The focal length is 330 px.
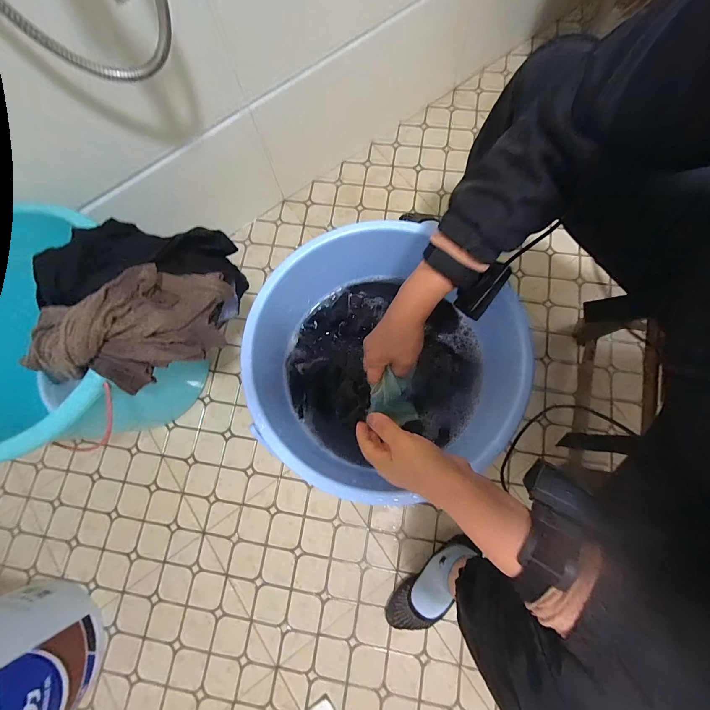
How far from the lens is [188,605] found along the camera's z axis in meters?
0.694

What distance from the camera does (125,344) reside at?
42.0cm

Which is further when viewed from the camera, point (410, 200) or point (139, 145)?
point (410, 200)

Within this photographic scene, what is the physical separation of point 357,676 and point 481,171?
2.899 feet

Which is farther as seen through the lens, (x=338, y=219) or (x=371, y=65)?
(x=371, y=65)

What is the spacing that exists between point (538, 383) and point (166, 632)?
95.9 centimetres

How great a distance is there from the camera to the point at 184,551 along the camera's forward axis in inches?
28.37

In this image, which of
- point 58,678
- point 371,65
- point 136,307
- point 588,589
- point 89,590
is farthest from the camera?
point 371,65

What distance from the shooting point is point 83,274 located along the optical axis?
402 mm

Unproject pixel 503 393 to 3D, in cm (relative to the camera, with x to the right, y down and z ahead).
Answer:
(23.1, 6.0, 51.8)

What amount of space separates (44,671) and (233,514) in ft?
1.165

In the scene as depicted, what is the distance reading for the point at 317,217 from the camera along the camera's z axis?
0.902m

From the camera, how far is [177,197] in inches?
31.63

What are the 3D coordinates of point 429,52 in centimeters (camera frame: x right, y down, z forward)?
(22.5, -91.7, 101.1)

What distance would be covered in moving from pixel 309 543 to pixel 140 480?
1.347ft

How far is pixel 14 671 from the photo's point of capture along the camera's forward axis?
52.2 cm

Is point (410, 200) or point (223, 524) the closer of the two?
point (223, 524)

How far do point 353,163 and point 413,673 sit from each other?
120.3cm

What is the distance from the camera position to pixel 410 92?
1129 mm

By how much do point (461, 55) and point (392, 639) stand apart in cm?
157.0

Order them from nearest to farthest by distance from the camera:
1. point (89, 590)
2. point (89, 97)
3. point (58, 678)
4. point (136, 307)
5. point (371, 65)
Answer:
point (136, 307) < point (89, 97) < point (58, 678) < point (89, 590) < point (371, 65)

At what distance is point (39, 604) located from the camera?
621 mm

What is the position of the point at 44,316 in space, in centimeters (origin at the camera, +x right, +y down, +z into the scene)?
(-37.7, -4.7, 40.5)
